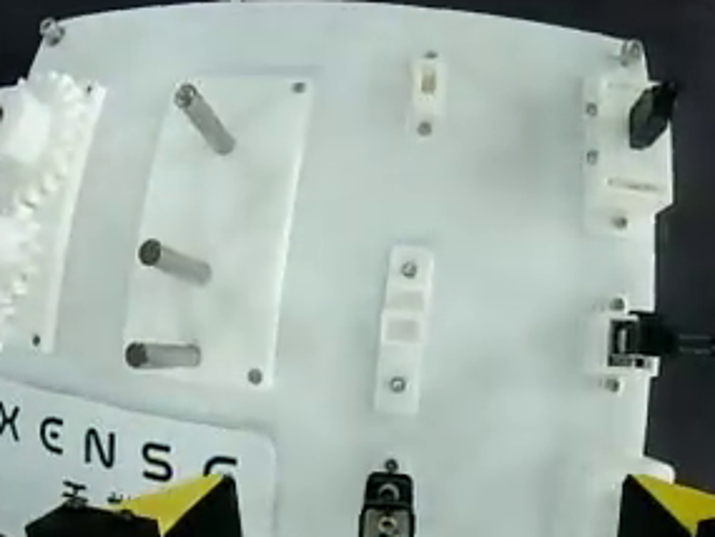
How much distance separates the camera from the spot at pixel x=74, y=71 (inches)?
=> 9
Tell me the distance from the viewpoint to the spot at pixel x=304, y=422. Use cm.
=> 18
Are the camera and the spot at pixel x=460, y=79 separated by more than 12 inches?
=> No
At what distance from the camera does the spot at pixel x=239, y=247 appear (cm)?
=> 19
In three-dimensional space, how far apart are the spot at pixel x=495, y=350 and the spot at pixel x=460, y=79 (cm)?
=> 11
